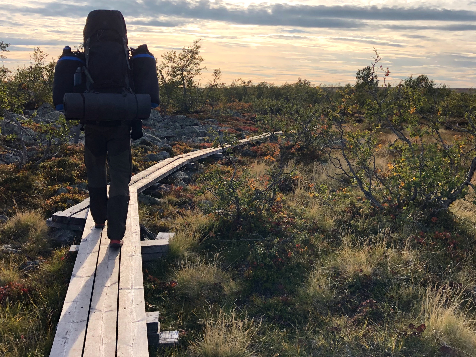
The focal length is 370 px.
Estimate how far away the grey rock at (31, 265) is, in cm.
468.4
